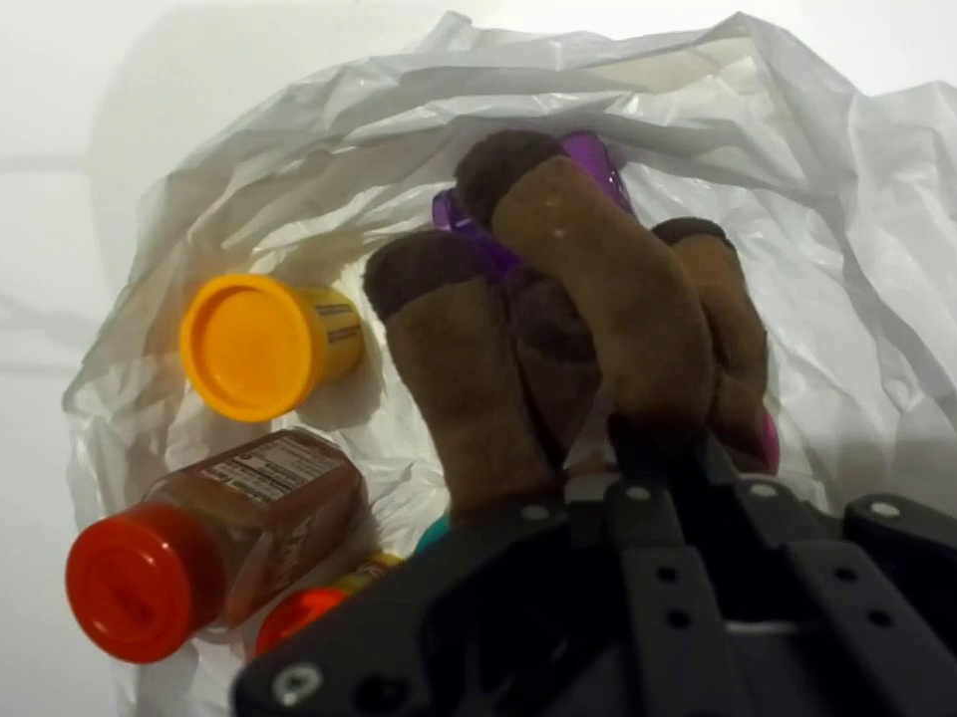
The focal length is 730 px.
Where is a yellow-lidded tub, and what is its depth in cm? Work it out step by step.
Pixel: (250, 345)
Edges: (180, 348), (364, 348)
Span in the image = 364 - 180 = 184 px
True span ~ 6.4 cm
Distance = focal length * true span / span in the image = 730 * 6.4 / 184 = 25.4 cm
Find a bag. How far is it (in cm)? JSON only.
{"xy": [892, 260], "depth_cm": 19.4}
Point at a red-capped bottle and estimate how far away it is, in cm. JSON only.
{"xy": [263, 488], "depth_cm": 24.6}
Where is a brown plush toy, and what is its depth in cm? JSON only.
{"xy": [648, 319], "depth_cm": 13.8}
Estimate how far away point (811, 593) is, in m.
0.094
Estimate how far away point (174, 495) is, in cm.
22.5
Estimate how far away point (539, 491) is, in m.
0.145
